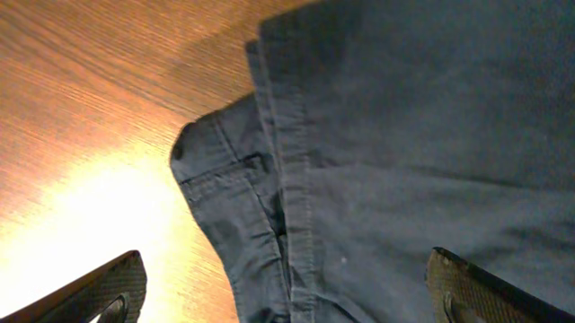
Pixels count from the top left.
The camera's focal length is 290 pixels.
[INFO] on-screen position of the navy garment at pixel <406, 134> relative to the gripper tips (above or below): above
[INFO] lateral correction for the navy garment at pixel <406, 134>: right
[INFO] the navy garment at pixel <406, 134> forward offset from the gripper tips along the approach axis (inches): 4
